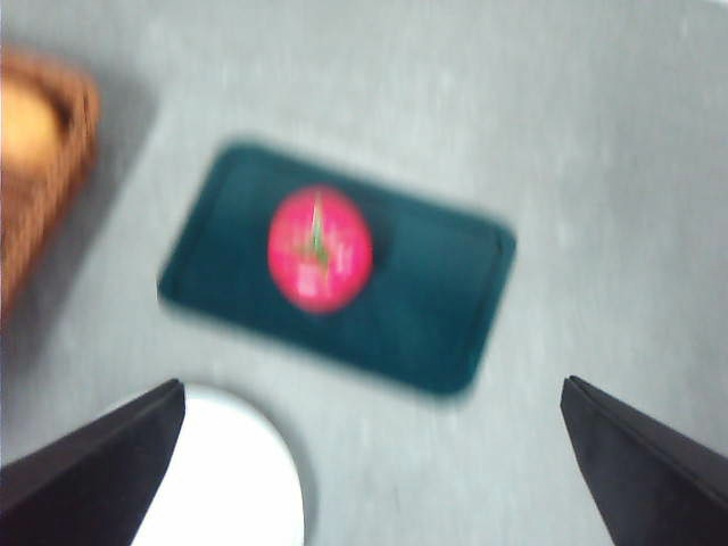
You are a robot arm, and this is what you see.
### What is the maximum extent of the tray at x=455, y=330 (cm)? A rough figure will do. Return JSON.
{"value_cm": 26}

### Can you estimate how wide the tray at x=455, y=330 actually is (cm)? A rough figure will do. Return JSON.
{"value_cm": 15}

### What's nearer the camera in this picture, the tray at x=455, y=330 or the tomato at x=320, y=248? Return JSON.
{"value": "tomato"}

